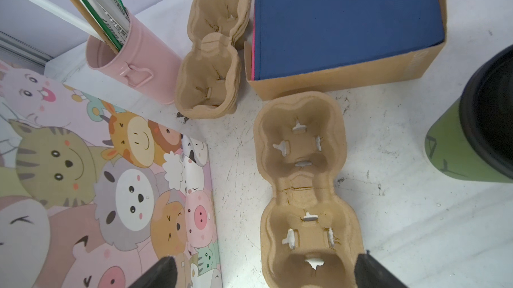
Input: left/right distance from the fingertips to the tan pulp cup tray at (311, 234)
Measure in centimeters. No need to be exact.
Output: 6 right
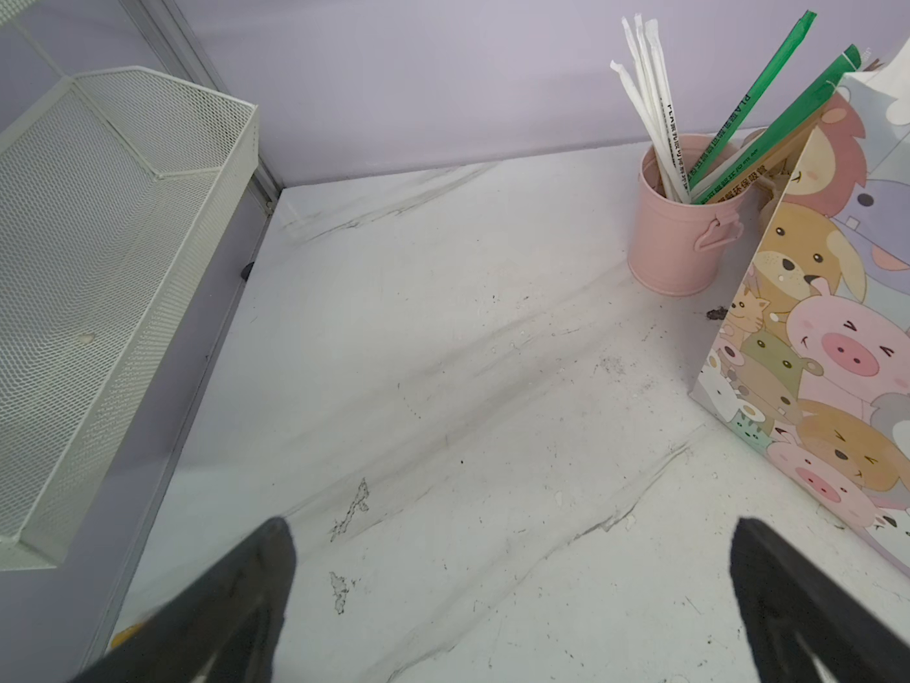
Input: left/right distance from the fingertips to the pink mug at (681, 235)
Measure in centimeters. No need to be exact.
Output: 15 right
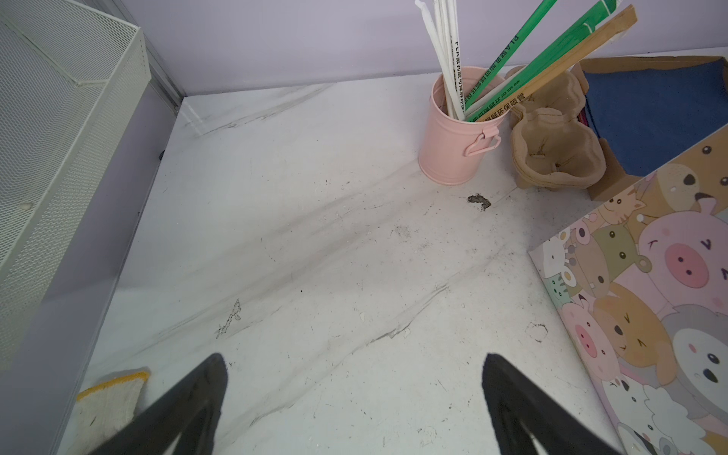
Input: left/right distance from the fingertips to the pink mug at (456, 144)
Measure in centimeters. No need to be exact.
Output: 13 right
